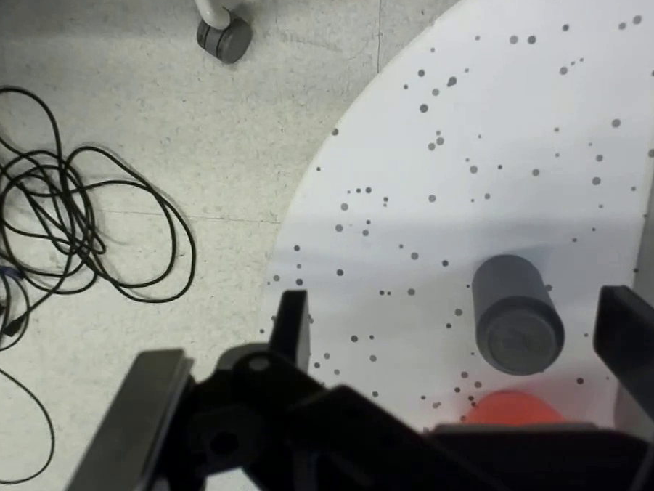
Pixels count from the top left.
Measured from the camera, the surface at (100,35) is 822 mm away.
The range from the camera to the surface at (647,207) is 194 mm.
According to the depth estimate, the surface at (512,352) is 164 mm from the camera.
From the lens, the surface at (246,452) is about 105 mm away.
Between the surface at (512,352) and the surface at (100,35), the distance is 842 mm.
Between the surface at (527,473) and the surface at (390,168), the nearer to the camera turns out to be the surface at (527,473).
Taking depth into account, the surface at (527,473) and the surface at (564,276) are 145 mm apart.
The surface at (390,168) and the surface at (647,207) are 100 mm apart.
